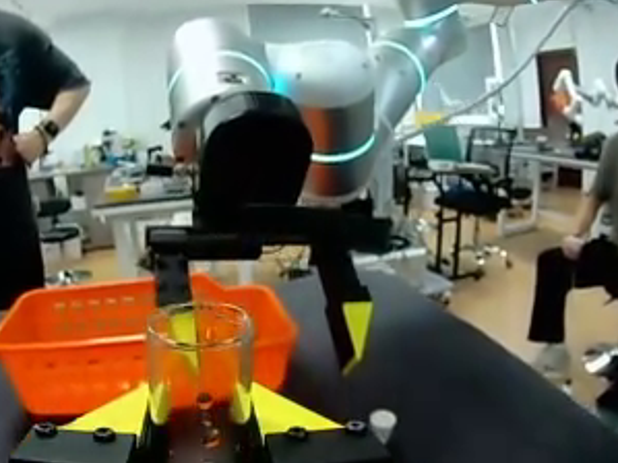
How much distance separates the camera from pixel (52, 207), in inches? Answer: 111.6 inches
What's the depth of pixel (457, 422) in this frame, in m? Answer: 0.364 meters
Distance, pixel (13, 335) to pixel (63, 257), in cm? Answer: 323.8 centimeters
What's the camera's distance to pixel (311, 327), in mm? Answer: 566 millimeters
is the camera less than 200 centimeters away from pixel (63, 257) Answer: No
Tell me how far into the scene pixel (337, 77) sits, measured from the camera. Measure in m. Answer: 0.403 meters
